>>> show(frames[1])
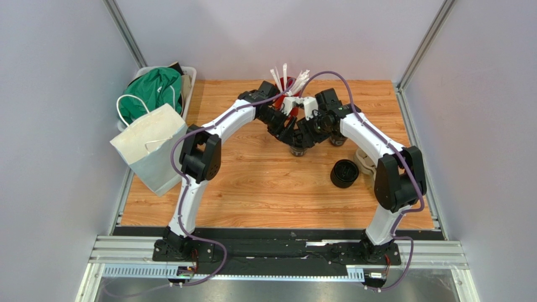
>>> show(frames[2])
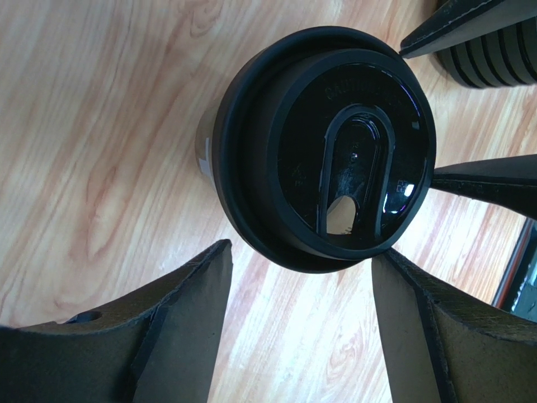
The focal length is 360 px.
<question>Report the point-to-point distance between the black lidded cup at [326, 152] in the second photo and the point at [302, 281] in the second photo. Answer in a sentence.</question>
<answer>The Euclidean distance from the black lidded cup at [326, 152] in the second photo to the point at [302, 281] in the second photo measures 15.1 cm.</answer>
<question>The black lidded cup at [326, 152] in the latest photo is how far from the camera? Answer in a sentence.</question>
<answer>From the lens, the black lidded cup at [326, 152] in the latest photo is about 11.5 cm away.</answer>
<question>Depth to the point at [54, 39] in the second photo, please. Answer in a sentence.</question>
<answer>The image puts the point at [54, 39] in the second photo at a depth of 17.1 cm.</answer>
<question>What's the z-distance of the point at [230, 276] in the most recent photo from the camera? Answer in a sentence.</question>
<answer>In camera coordinates, the point at [230, 276] in the most recent photo has a depth of 14.6 cm.</answer>
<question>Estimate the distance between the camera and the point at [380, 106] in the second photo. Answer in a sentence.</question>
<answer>The depth at the point at [380, 106] in the second photo is 12.0 cm.</answer>
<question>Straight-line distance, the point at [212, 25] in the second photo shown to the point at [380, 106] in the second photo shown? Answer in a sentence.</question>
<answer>Measured in 3D, the distance from the point at [212, 25] in the second photo shown to the point at [380, 106] in the second photo shown is 12.0 cm.</answer>
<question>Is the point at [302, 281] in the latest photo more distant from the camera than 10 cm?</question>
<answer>yes</answer>
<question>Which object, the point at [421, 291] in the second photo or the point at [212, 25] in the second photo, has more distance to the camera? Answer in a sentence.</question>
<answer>Of the point at [421, 291] in the second photo and the point at [212, 25] in the second photo, the more remote from the camera is the point at [212, 25] in the second photo.</answer>
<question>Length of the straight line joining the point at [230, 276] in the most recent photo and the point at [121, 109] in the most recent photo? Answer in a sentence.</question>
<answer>Taking depth into account, the point at [230, 276] in the most recent photo and the point at [121, 109] in the most recent photo are 10.3 cm apart.</answer>
